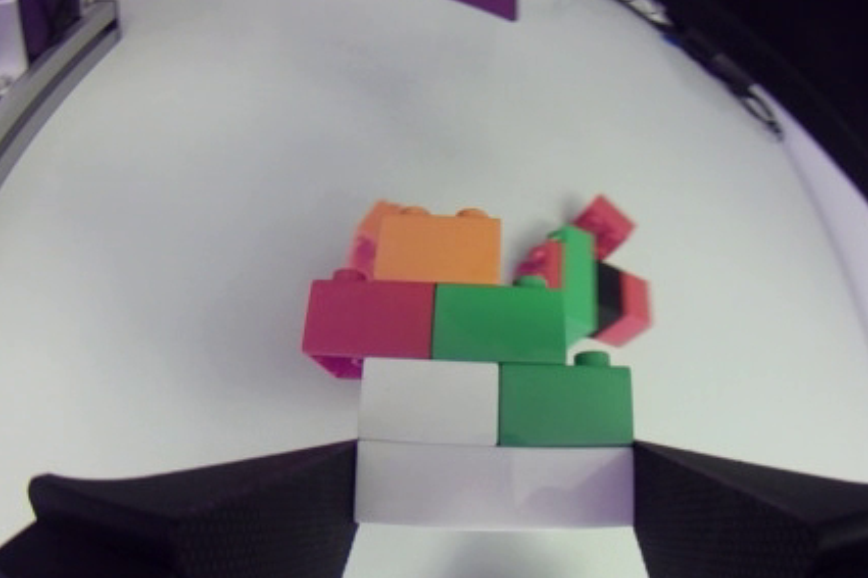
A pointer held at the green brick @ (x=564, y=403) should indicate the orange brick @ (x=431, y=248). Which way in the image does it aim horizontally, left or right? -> left
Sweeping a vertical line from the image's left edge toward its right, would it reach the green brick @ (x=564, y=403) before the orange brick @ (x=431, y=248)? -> no
